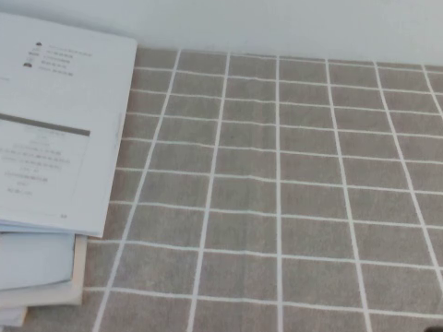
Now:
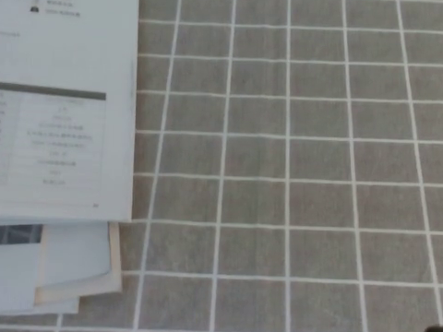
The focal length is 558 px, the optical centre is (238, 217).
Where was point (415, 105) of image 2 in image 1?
[408, 164]
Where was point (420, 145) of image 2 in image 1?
[417, 194]
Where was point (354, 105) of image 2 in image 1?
[346, 160]
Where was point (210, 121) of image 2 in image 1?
[197, 164]
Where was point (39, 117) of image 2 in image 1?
[15, 139]
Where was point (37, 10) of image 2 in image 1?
[30, 66]
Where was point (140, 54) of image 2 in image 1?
[129, 112]
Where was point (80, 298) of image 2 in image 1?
[28, 309]
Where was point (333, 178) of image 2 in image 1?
[328, 216]
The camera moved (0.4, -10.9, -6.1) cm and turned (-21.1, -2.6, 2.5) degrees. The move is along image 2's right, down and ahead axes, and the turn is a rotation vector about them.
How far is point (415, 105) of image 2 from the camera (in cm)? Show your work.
In image 1: (408, 164)
Lens distortion: small
Without the rotation = (408, 164) rotated by (21.1, 2.6, -2.5) degrees = (450, -74)
Parallax in y = -74 - 105 = -179 px
Pixels from centre = -74 - 217 = -291 px
Depth = (focal length · move down - pixels from centre · move ahead) / parallax = (558 · (-10.9) - (-291) · (-6.1)) / (-179) = (-6082.2 - 1775.1) / (-179) = -7857.3 / (-179) = 43.9 cm
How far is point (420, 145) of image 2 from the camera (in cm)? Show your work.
In image 1: (417, 194)
Lens distortion: small
Without the rotation = (417, 194) rotated by (21.1, 2.6, -2.5) degrees = (458, -37)
Parallax in y = -37 - 145 = -182 px
Pixels from centre = -37 - 217 = -254 px
Depth = (focal length · move down - pixels from centre · move ahead) / parallax = (558 · (-10.9) - (-254) · (-6.1)) / (-182) = (-6082.2 - 1549.4) / (-182) = -7631.6 / (-182) = 41.9 cm
